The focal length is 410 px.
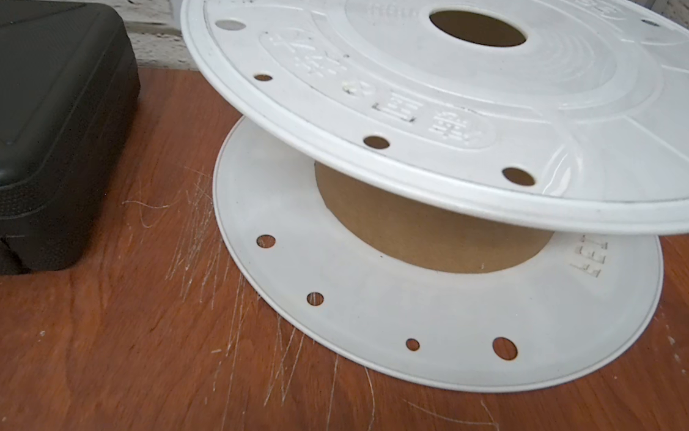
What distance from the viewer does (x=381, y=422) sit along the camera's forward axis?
168 millimetres

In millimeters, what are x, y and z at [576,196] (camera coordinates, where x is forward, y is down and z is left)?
(123, -5, -71)

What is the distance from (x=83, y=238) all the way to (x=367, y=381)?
16.3 cm

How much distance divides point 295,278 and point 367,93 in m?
0.099

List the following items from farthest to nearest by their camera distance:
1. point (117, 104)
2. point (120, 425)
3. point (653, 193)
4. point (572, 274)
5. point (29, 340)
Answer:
point (117, 104), point (572, 274), point (29, 340), point (120, 425), point (653, 193)

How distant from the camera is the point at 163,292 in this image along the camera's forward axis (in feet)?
0.690

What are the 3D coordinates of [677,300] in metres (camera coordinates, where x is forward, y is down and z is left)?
(0.224, 0.046, -0.192)

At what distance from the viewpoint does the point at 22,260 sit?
7.71 inches

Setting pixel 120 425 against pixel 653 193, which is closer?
pixel 653 193

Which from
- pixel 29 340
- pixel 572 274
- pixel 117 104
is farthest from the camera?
pixel 117 104

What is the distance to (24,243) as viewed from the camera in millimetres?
189

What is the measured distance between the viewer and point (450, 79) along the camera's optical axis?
0.171 metres

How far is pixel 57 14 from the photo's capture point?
0.272 m

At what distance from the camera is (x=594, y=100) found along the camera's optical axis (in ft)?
0.550

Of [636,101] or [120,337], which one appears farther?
[120,337]

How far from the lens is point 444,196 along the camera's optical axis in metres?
0.121

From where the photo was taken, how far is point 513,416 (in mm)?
172

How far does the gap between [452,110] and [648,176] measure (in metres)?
0.069

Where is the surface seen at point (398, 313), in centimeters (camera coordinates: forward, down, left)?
(20.2, 4.6, -2.7)

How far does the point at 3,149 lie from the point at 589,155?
0.230 metres

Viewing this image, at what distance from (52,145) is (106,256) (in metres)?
0.056

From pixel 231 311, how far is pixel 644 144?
187 mm

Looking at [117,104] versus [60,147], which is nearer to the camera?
[60,147]
